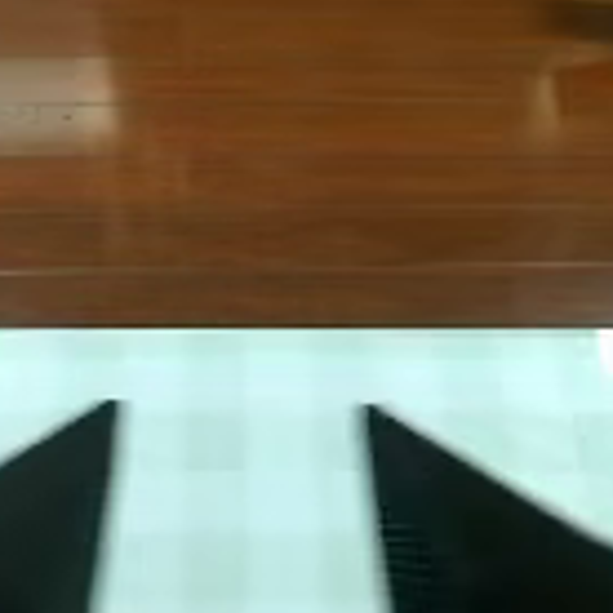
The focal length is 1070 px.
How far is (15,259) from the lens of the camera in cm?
72.5

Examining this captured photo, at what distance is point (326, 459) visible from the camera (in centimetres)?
63.1

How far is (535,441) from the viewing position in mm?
643

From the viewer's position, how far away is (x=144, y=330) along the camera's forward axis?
2.233 ft

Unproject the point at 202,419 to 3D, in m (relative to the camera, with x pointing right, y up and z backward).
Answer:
(-0.063, -0.068, -0.643)

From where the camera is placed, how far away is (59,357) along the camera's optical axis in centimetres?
66.5

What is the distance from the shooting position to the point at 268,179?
2.555ft

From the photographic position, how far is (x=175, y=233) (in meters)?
0.741

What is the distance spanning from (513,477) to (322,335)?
14.7 centimetres

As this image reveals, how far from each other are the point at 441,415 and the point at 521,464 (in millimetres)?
54

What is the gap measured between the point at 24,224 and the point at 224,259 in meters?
0.146

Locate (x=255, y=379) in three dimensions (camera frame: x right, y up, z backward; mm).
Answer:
(-32, -45, -661)

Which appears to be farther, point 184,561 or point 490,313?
point 490,313

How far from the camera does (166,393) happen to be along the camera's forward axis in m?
0.653

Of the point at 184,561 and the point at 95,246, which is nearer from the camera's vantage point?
the point at 184,561

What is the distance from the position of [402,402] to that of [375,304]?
0.085 meters

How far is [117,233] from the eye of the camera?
2.424ft

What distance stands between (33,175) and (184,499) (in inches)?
11.51

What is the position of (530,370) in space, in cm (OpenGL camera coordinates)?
(13.9, -4.0, -67.2)
